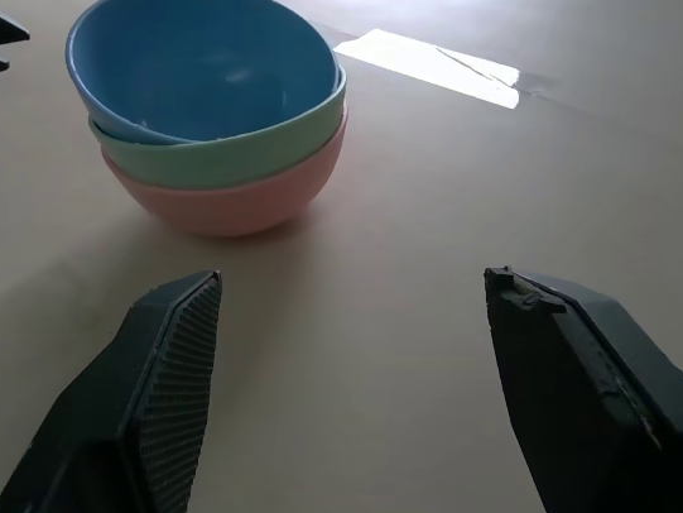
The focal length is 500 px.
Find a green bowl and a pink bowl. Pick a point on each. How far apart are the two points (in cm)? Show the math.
Green bowl: pixel (241, 152), depth ≈ 21.2 cm
Pink bowl: pixel (232, 197), depth ≈ 22.8 cm
Offset across the image ≈ 1.9 cm
Depth offset = 22.8 − 21.2 = 1.6 cm
Distance = √(offset across the image² + depth offset²) = √(1.9² + 1.6²) = 2.5 cm
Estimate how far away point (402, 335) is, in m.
0.223
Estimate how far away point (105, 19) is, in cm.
25.4
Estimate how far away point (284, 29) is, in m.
0.280
